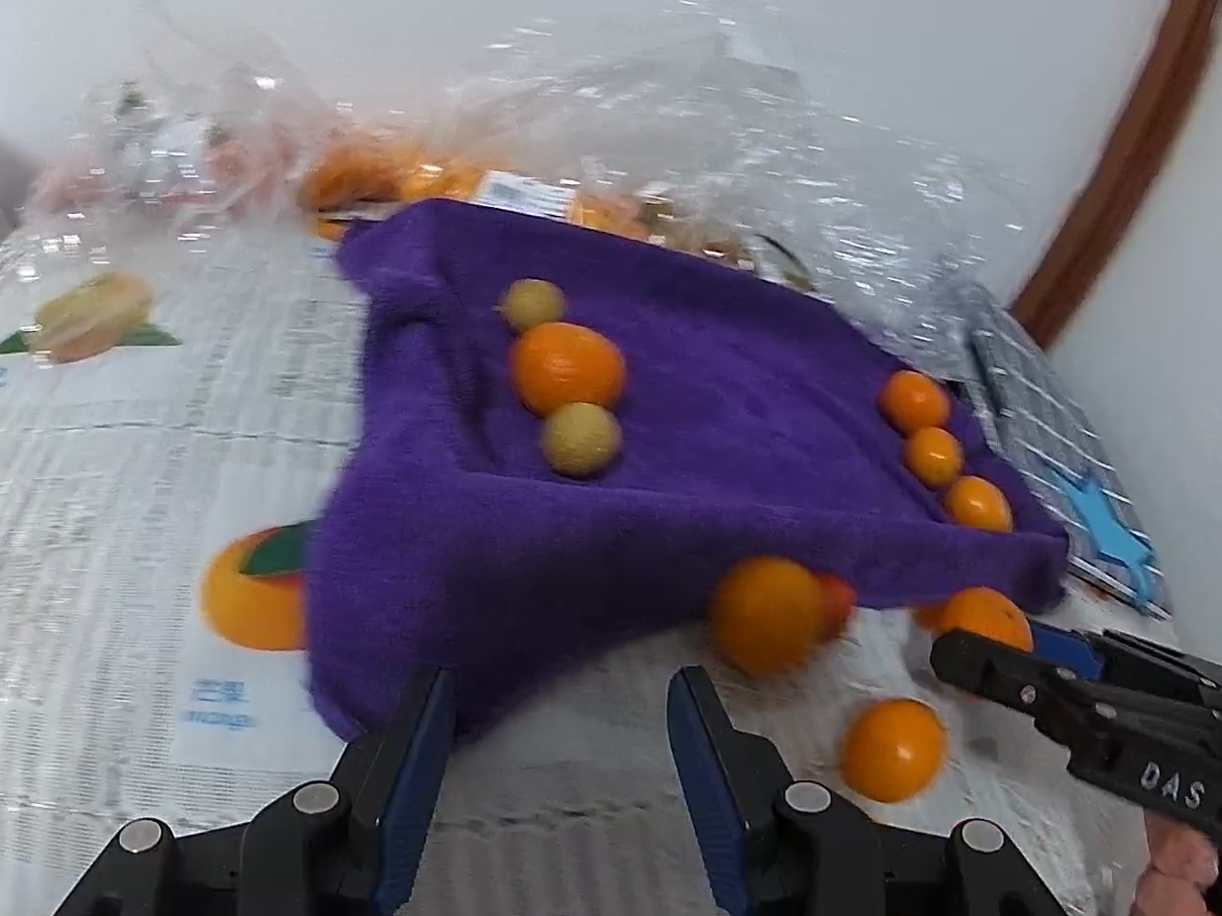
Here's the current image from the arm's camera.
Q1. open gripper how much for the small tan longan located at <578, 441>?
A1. 2.6cm.

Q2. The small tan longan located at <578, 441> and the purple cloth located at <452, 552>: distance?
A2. 7.2cm.

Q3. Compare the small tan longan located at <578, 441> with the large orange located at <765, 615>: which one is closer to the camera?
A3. The large orange.

